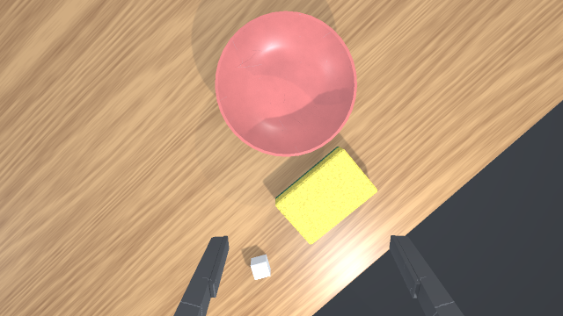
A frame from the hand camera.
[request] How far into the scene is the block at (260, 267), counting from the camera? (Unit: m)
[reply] Around 0.380 meters.
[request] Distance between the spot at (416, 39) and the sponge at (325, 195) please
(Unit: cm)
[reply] 21.5 centimeters or so.
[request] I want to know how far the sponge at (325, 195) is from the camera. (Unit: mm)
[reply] Depth: 360 millimeters.
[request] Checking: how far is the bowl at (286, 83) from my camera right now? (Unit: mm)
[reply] 360 millimeters from the camera.
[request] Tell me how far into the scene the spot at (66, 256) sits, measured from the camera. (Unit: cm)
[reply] 39.0 centimeters or so.
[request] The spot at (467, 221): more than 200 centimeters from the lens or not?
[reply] No
